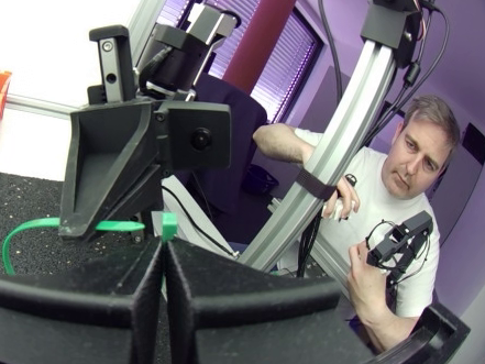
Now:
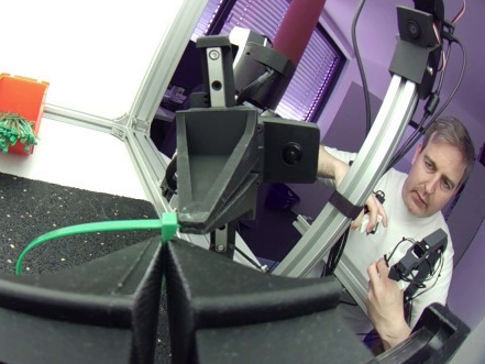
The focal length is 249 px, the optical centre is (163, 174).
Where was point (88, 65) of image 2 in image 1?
[52, 53]
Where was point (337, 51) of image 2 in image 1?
[314, 35]
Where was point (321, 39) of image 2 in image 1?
[298, 24]
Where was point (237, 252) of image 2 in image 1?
[207, 239]
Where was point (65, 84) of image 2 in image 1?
[29, 73]
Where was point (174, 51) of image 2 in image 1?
[139, 34]
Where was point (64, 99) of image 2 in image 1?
[28, 90]
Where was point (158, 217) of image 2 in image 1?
hidden
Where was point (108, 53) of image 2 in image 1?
[72, 39]
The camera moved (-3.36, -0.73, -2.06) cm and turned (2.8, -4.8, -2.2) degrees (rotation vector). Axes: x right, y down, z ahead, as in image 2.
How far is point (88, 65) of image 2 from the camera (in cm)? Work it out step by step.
Same point in image 1: (52, 53)
Lens distortion: too large to triangulate
Depth by eye ~ 69.0 cm
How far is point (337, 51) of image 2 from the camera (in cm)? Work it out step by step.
Same point in image 1: (314, 35)
Lens distortion: too large to triangulate
Depth by eye ~ 261.7 cm
